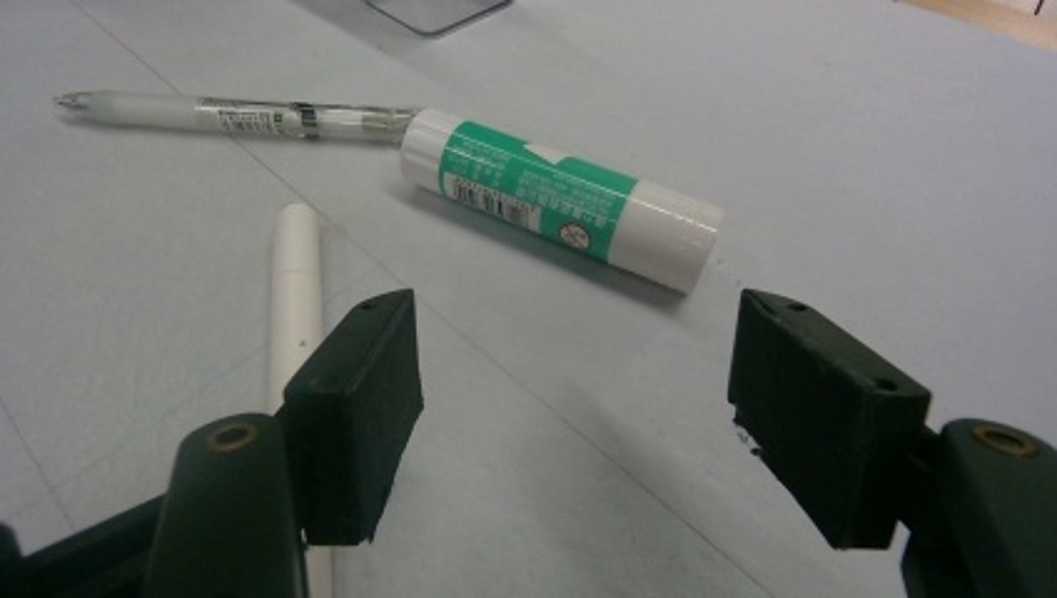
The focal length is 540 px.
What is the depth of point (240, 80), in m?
0.216
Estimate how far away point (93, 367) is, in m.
0.139
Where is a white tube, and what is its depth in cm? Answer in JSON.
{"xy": [621, 218], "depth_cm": 14.9}
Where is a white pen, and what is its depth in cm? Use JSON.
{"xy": [292, 118], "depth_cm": 18.9}
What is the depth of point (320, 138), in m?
0.196
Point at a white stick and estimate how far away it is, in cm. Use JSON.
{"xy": [295, 340], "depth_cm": 13.3}
